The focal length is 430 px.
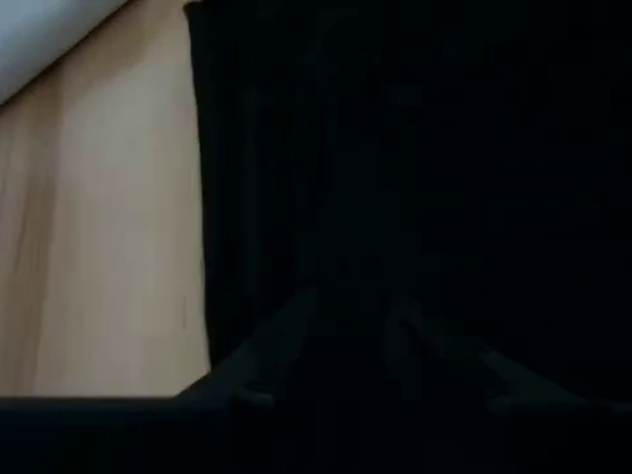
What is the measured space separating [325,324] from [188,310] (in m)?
0.068

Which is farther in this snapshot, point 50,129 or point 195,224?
point 50,129

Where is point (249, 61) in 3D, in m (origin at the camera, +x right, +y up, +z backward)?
(-0.035, 0.093, -0.226)

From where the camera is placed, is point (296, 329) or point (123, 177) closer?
point (296, 329)

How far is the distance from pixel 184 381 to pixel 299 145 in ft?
0.381

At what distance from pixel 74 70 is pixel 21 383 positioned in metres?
0.205

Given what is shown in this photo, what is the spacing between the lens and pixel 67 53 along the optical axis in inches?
11.93

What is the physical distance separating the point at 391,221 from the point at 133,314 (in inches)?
5.11

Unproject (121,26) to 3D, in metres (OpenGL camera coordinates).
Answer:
(-0.131, 0.142, -0.289)

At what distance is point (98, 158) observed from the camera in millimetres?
252

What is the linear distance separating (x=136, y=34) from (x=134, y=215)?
0.134 metres

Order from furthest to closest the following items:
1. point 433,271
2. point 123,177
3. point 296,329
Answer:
point 123,177
point 433,271
point 296,329

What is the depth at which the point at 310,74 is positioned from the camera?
211 millimetres

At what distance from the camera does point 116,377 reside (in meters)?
0.196

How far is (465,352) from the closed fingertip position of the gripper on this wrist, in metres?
0.039

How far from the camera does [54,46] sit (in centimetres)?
29.0

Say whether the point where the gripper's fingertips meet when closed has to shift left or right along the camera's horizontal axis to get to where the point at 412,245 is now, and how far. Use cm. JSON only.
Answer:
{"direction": "right", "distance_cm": 2.7}

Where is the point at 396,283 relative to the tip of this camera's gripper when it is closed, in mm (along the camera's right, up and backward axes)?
(20, 2, -54)

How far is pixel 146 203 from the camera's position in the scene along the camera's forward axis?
226 millimetres

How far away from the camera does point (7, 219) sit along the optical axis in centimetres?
26.4

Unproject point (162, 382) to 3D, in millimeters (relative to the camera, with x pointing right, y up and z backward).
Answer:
(-67, -64, -186)

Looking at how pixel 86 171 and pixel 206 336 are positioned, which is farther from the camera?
pixel 86 171

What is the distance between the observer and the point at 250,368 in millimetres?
66

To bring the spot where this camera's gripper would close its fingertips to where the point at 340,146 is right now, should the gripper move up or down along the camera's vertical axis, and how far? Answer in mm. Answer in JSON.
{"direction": "up", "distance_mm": 60}

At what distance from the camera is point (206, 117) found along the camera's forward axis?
22.4cm

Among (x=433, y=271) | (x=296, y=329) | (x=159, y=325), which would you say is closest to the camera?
(x=296, y=329)

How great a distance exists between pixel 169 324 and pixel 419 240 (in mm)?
118
